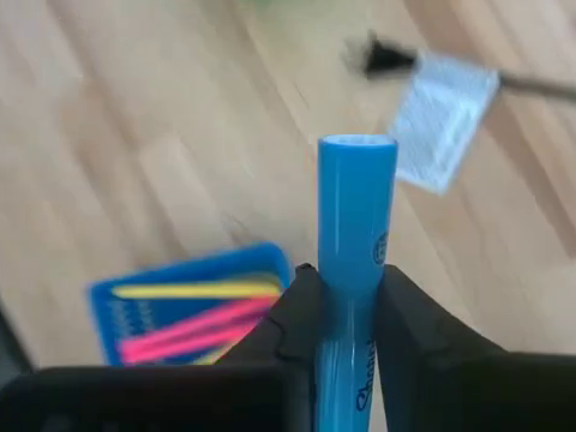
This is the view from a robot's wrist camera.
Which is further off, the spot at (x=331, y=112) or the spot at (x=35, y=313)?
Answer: spot at (x=35, y=313)
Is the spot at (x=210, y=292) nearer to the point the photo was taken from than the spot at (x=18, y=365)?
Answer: yes
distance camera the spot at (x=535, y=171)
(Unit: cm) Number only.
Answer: 26.6
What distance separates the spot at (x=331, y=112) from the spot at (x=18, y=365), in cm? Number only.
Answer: 37.8
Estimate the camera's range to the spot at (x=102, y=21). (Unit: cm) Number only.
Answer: 33.1
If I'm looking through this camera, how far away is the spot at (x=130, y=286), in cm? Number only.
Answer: 29.6
